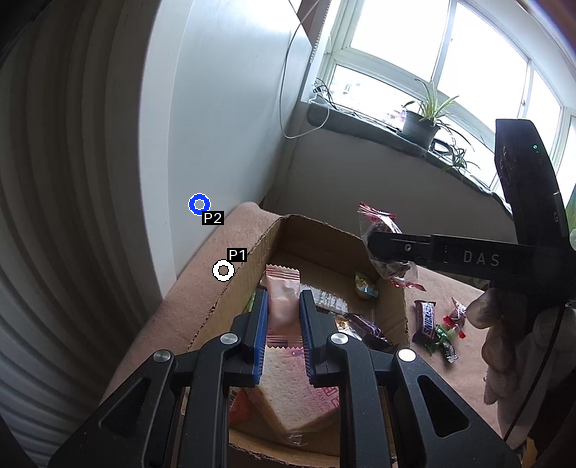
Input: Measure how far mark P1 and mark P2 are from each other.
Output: 8.8 cm
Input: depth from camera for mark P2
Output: 26.0 cm
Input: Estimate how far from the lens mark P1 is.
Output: 26.8 cm
